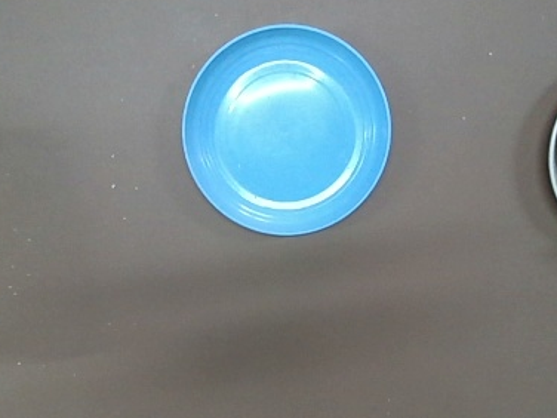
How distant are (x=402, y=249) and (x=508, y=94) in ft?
0.614

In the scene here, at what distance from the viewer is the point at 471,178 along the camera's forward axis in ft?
1.919

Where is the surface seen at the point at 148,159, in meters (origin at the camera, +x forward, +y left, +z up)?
(0.569, 0.129, 0.049)

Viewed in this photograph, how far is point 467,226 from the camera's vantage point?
1.938 feet

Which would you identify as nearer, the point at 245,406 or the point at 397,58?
the point at 397,58

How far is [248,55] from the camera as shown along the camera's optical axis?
547 mm

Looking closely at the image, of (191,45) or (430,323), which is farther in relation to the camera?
(430,323)

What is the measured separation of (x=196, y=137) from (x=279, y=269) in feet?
0.516

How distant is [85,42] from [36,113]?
0.278 feet

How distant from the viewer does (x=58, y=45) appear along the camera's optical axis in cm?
55.1

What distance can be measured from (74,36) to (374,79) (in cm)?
29.0

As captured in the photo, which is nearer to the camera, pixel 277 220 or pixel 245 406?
pixel 277 220

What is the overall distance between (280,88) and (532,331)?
1.203 ft

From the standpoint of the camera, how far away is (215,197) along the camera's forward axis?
1.833 feet

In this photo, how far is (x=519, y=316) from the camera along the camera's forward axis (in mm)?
605

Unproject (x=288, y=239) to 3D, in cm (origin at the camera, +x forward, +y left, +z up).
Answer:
(58.6, -1.0, -3.1)

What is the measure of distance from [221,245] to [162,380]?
0.520 ft

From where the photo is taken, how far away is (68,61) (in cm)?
55.3

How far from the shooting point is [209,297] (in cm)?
59.0

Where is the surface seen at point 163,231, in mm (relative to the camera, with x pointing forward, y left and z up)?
(579, 116, -23)

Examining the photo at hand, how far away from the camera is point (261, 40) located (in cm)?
54.4
